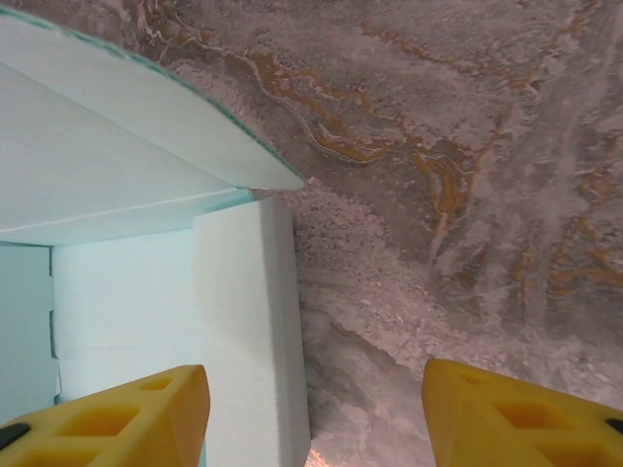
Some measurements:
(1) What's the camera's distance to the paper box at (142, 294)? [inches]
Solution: 7.7
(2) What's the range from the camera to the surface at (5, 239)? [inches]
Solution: 7.5
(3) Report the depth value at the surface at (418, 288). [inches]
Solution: 6.1
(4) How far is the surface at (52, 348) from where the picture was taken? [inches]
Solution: 8.5
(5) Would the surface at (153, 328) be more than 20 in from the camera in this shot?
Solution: no
